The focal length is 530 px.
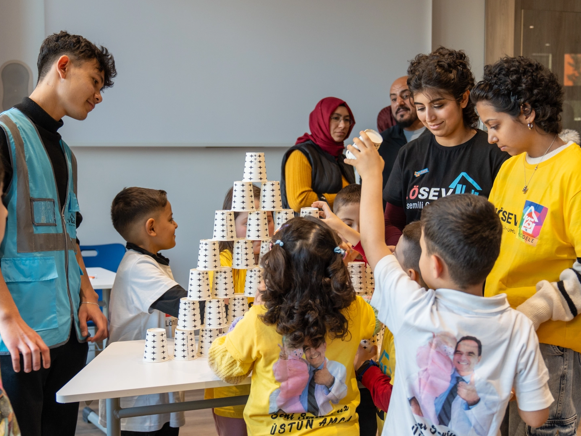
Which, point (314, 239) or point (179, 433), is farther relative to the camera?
point (179, 433)

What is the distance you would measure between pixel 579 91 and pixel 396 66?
6.13ft

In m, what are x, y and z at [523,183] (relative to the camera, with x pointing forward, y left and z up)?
(1.46, -0.65, 0.10)

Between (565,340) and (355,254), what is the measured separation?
2.91ft

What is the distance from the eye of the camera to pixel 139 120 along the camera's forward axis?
4.06 m

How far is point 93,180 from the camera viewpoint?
4057 mm

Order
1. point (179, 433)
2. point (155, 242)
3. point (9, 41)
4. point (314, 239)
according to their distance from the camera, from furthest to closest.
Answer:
point (9, 41), point (179, 433), point (155, 242), point (314, 239)

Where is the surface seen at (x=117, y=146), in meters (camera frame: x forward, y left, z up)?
(4.07, 1.33, 0.55)

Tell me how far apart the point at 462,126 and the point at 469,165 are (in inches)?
5.8

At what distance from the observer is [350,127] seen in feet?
11.3

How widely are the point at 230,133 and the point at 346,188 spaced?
212 cm

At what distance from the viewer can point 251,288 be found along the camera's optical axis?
1800mm

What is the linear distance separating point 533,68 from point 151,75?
3.23 meters

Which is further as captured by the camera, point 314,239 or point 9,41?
point 9,41

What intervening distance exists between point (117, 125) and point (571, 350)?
3523 mm

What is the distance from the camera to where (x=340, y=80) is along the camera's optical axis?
4434mm

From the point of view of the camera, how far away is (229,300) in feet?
5.83

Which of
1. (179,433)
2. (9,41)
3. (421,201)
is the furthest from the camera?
(9,41)

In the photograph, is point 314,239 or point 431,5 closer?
point 314,239

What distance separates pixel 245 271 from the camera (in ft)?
6.94

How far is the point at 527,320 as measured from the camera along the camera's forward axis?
1149mm

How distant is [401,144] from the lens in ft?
11.9

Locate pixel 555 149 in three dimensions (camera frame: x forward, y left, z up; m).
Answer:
(1.42, -0.72, 0.19)
